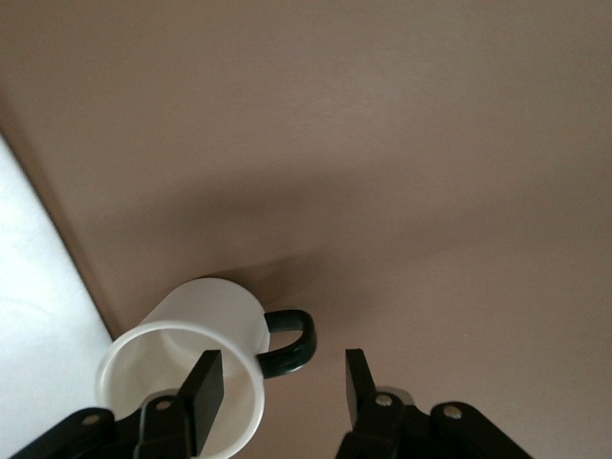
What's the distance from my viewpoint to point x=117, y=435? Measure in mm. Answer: 107 mm.
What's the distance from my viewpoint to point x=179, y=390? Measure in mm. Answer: 122 mm.
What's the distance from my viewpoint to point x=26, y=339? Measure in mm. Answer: 292 mm.
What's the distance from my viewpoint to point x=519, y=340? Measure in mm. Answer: 291 mm.
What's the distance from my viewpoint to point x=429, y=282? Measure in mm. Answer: 281 mm.
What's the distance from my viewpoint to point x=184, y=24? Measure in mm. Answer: 242 mm.
